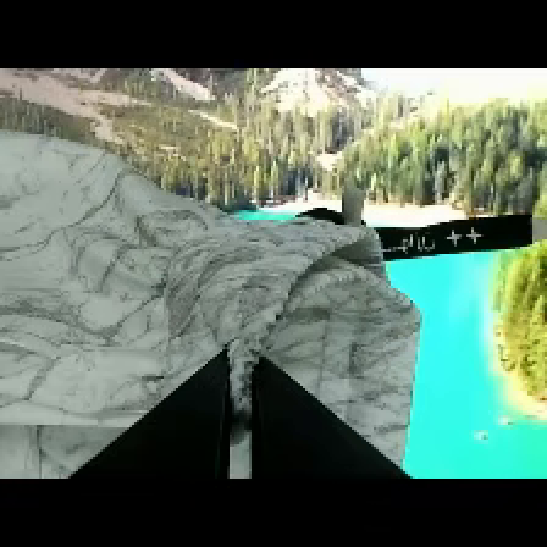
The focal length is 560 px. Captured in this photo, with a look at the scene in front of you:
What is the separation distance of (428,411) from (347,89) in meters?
0.219

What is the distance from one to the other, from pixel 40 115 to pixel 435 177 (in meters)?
0.305

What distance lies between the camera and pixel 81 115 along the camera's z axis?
436 mm

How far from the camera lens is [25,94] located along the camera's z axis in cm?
45.0

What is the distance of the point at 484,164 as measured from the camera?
35.1cm

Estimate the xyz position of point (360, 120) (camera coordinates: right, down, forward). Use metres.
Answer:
(0.081, -0.121, 0.372)

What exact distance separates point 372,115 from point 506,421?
21.4 centimetres

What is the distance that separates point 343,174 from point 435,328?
119 mm

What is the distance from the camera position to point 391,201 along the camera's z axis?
36.9 centimetres

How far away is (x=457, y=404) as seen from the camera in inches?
14.15

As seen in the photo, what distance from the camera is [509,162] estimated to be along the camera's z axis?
34.7 centimetres

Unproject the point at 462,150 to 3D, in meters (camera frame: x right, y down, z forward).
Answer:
(0.142, -0.097, 0.354)

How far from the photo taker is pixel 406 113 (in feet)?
1.192

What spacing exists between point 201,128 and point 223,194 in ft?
0.167

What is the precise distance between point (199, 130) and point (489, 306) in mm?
232

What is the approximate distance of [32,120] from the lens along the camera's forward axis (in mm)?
448

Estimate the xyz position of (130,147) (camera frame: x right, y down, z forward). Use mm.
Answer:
(-81, -118, 424)

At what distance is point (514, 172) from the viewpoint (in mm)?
346
